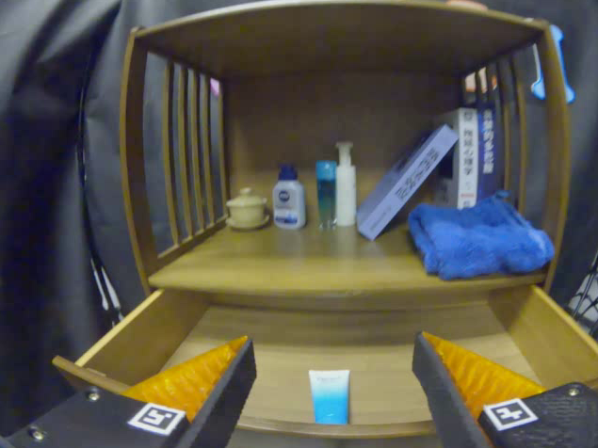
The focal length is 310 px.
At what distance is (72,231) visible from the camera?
1.976 feet

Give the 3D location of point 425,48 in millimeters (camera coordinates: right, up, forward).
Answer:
(195, 334, 396)

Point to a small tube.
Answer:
(330, 396)

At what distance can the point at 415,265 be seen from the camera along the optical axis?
38.1cm

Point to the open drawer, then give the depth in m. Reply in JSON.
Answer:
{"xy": [142, 335], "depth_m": 0.323}

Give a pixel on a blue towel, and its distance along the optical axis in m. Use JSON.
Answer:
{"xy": [478, 239], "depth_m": 0.312}

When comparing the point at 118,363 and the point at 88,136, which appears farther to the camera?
the point at 88,136

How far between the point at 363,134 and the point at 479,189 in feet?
0.94

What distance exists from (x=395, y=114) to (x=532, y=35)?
37.3 cm

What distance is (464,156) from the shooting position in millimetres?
444

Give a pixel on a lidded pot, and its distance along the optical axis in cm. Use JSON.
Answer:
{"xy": [247, 208], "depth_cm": 59.5}

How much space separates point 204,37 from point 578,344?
63.1cm

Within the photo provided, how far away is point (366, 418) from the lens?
25.7cm

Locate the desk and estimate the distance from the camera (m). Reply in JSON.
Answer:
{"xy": [293, 269], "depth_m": 0.401}

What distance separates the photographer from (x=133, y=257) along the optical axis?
705mm

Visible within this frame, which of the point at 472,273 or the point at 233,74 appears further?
the point at 233,74

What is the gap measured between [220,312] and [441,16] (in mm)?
601

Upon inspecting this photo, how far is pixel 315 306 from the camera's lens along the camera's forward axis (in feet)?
1.60

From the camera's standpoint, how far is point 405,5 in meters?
0.26

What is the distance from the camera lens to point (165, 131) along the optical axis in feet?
1.39

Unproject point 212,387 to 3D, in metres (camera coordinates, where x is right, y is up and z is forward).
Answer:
(-0.033, -0.066, 0.093)

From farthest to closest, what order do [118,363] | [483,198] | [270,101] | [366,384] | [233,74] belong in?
[270,101] > [233,74] > [483,198] > [366,384] > [118,363]
